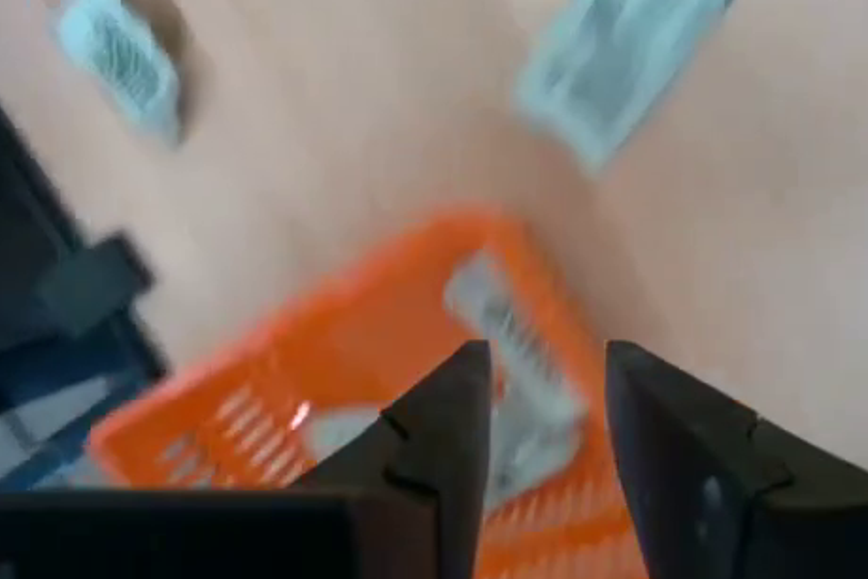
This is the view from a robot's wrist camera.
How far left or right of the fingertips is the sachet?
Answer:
Left: 0.3cm.
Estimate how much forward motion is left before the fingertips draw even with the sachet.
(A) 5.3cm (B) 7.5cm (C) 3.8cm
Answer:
B
